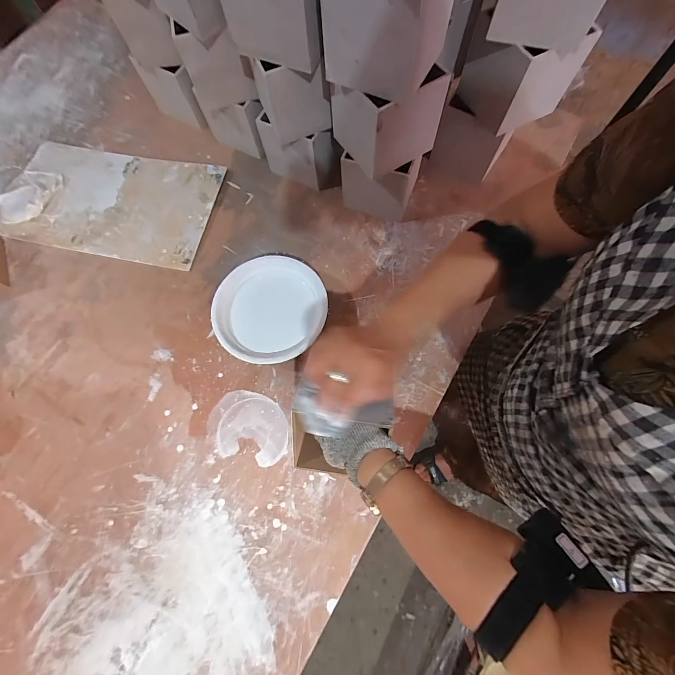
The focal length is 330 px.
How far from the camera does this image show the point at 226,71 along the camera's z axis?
19.75 inches

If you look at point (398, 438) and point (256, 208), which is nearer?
point (398, 438)

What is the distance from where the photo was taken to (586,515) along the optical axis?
320 millimetres

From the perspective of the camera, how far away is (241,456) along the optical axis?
0.48 metres

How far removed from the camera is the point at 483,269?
337 mm

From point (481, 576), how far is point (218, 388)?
16.19 inches

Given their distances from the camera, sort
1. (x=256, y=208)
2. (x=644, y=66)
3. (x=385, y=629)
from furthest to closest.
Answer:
(x=644, y=66) → (x=385, y=629) → (x=256, y=208)

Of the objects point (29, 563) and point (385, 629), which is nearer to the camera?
point (29, 563)

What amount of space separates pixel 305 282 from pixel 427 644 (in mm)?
1129

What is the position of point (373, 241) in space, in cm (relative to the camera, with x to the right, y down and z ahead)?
(6.3, -17.1, 57.8)

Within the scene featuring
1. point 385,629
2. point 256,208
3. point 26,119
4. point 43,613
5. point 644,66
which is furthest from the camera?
point 644,66

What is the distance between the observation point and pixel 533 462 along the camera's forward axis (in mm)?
358

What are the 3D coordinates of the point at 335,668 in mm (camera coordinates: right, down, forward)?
(-7, 977, 963)

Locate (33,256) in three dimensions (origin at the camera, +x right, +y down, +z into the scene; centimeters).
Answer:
(-55.6, -14.8, 59.6)

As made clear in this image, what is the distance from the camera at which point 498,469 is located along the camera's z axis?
0.59 meters

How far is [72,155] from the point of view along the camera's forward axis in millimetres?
668

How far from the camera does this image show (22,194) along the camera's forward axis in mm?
629

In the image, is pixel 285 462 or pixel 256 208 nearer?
pixel 285 462

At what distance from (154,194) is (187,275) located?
0.20 m

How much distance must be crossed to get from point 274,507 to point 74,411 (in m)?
0.35

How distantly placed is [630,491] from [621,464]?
0.02 m

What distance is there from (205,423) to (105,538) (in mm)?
197

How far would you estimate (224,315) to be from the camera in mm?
504
